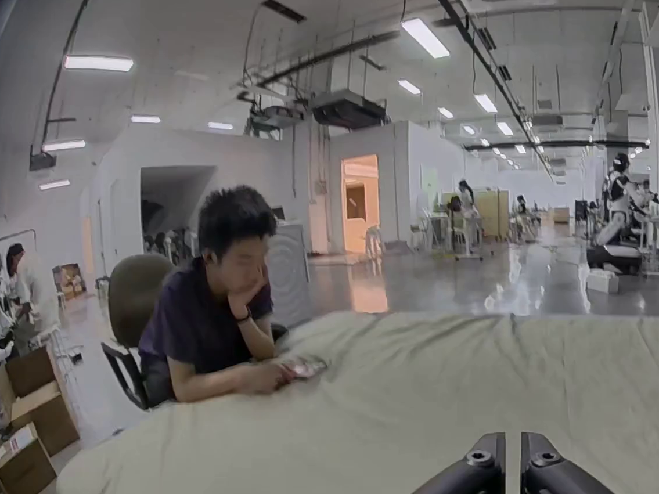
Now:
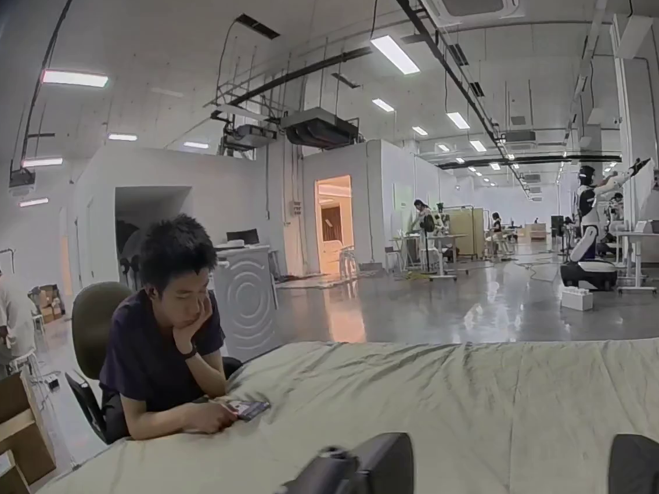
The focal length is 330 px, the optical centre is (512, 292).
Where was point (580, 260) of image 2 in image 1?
[606, 244]
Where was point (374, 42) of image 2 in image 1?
[404, 25]
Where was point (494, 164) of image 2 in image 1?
[520, 147]
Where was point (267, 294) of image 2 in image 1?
[300, 267]
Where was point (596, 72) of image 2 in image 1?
[625, 59]
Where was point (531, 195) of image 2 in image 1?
[556, 178]
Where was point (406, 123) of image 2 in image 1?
[432, 105]
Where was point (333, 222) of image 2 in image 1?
[357, 201]
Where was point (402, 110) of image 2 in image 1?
[428, 92]
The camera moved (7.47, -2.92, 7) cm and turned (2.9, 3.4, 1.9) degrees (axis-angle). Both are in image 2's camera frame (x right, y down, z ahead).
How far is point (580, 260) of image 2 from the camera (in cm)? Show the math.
Match in image 1: (606, 244)
Lens distortion: small
With the camera's turn undone = (606, 244) rotated by (-2.9, -3.4, -1.9) degrees = (583, 259)
Shift in x = 583 - 580 = 3 px, too small to triangulate
Depth by eye: about 407.2 cm
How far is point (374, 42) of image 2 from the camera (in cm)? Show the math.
Match in image 1: (404, 25)
Lens distortion: too large to triangulate
Depth by eye: about 314.8 cm
